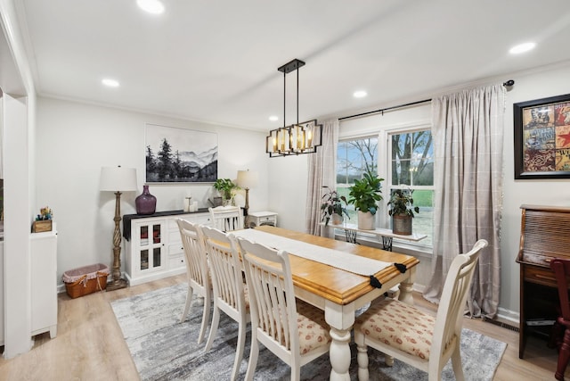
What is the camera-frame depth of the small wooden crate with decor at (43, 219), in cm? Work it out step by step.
Opposite edges: (42, 207), (42, 232)
True span across the line of sight: about 23.6 cm
Span in pixels = 232 - 207 = 25 px
Focal length: about 260 px
Depth = focal length * true span / span in pixels = 260 * 23.6 / 25 = 245.4 cm
